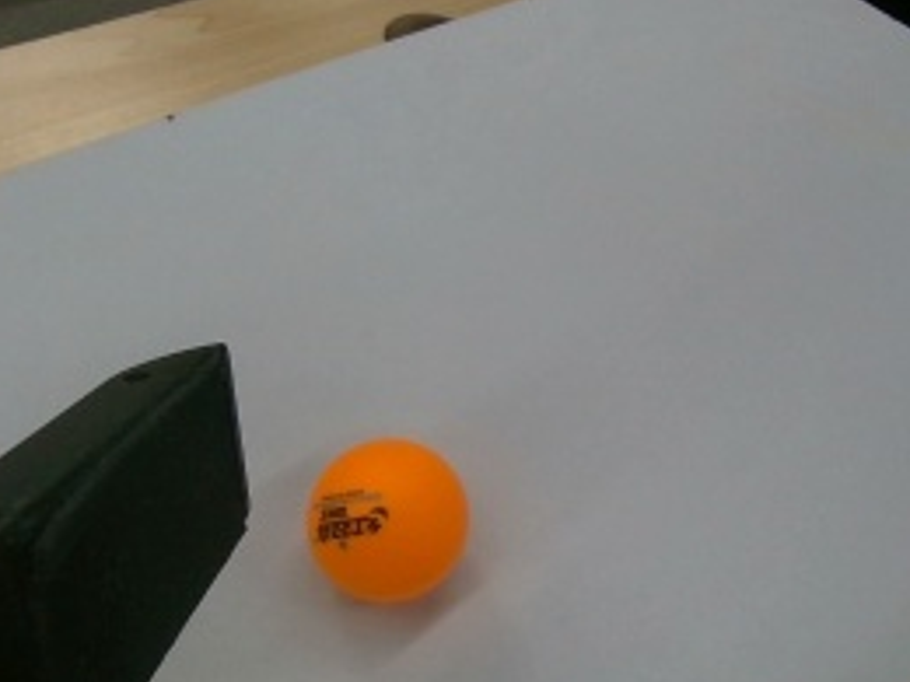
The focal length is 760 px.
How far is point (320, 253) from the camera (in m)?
0.27
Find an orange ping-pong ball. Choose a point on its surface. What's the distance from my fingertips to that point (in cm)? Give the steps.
Where the fingertips would meet: pixel (603, 374), depth ≈ 11.2 cm
Orange ping-pong ball: pixel (390, 522), depth ≈ 17.3 cm
Forward = object depth - fingertip depth = 17.3 - 11.2 = 6.1 cm
Right of the fingertips ≈ -4.3 cm
Down from the fingertips ≈ 3.5 cm
Distance = √(forward² + right² + down²) = √(6.1² + (-4.3)² + 3.5²) = 8.2 cm
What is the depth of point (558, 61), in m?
0.36
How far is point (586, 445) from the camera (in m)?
0.24
